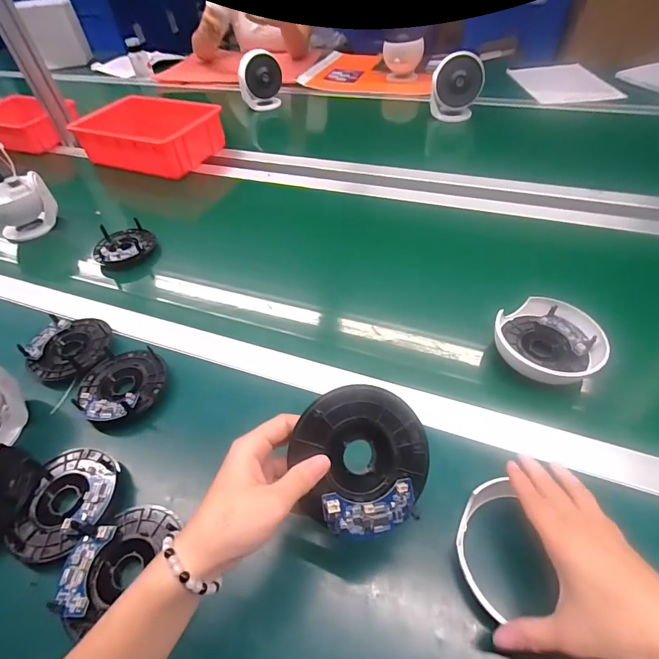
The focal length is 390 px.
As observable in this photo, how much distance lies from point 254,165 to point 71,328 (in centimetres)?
61.4

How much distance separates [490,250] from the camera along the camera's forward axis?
44.57 inches

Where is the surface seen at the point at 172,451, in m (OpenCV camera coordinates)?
(-0.176, 0.137, 0.432)

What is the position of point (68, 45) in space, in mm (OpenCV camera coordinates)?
(-939, -1024, 1390)

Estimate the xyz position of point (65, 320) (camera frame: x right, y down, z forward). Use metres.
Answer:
(-0.356, -0.012, 0.520)

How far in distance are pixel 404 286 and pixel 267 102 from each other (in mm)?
696

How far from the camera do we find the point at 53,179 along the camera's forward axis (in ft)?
3.316

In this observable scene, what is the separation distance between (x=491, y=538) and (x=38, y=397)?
534mm

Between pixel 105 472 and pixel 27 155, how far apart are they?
0.983 m

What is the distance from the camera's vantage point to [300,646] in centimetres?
31.0

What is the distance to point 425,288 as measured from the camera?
1.294 m

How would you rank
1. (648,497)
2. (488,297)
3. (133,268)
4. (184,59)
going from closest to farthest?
(648,497) < (133,268) < (488,297) < (184,59)

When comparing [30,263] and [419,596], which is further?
[30,263]

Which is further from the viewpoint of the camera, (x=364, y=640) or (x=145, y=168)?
(x=145, y=168)

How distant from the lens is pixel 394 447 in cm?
28.8

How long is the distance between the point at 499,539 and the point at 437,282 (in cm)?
97.9

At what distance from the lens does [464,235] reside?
45.28 inches

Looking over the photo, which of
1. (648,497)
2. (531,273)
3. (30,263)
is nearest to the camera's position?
(648,497)

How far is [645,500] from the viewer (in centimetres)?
36.0

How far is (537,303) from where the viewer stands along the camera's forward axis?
484 millimetres

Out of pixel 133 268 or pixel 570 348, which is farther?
pixel 133 268

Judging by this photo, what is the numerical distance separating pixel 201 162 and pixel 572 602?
95.3 centimetres

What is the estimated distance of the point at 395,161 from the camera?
52.71 inches
